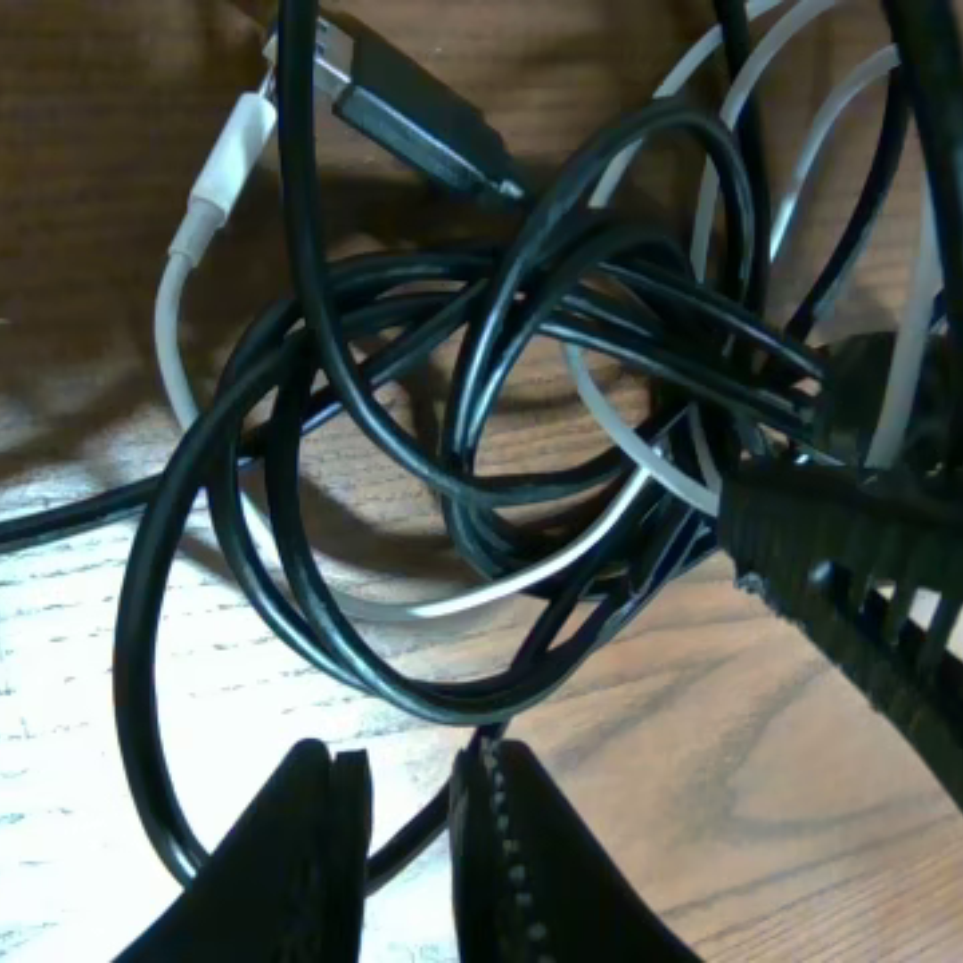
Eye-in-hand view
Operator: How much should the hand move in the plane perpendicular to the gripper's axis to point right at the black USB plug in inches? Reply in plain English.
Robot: Needs 0.1 inches left and 2.6 inches up to point at the black USB plug.
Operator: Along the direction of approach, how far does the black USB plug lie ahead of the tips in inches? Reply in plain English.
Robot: Looks like 2.7 inches.
